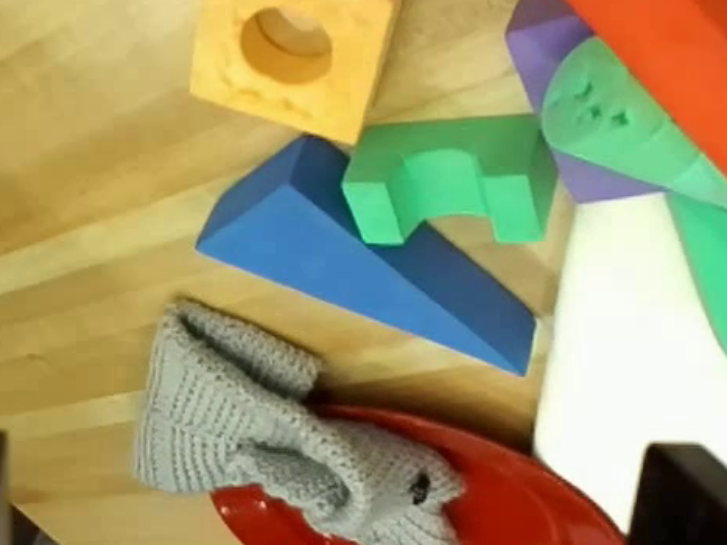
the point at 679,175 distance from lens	40.3 cm
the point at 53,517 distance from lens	92.6 cm
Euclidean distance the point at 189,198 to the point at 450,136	15.4 cm
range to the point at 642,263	51.5 cm
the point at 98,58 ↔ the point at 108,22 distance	2.4 cm
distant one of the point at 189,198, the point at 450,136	The point at 189,198
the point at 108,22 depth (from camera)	51.5 cm
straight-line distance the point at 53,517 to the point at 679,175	67.6 cm
